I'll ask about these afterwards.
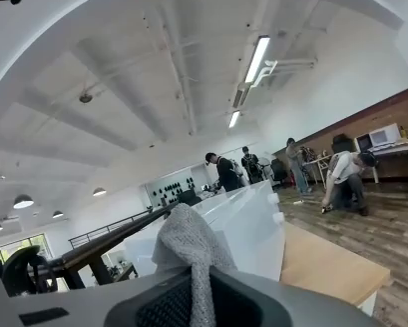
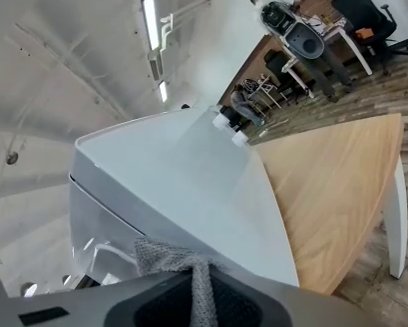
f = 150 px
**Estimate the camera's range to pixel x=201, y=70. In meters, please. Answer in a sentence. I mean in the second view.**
The image puts pixel x=201, y=70 at a depth of 4.58 metres.

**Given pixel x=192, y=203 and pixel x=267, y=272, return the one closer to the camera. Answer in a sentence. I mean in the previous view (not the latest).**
Comparing how far pixel x=192, y=203 and pixel x=267, y=272 are from the camera, the nearer is pixel x=267, y=272.

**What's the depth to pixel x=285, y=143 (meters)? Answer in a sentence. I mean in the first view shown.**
The camera's distance to pixel x=285, y=143 comes out to 4.64 metres.

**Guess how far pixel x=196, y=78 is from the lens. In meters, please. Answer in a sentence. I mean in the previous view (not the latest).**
The image puts pixel x=196, y=78 at a depth of 3.38 metres.

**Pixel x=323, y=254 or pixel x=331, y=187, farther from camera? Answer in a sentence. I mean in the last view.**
From the camera's viewpoint, the farther of pixel x=323, y=254 and pixel x=331, y=187 is pixel x=331, y=187.

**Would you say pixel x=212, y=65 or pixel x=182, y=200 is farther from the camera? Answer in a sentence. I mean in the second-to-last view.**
Of pixel x=212, y=65 and pixel x=182, y=200, the one with the larger depth is pixel x=212, y=65.

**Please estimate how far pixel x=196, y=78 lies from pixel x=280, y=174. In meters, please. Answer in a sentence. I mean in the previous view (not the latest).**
From pixel x=196, y=78 to pixel x=280, y=174 it is 4.10 metres.

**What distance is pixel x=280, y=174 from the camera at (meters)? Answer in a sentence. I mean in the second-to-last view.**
The range from the camera to pixel x=280, y=174 is 5.10 metres.

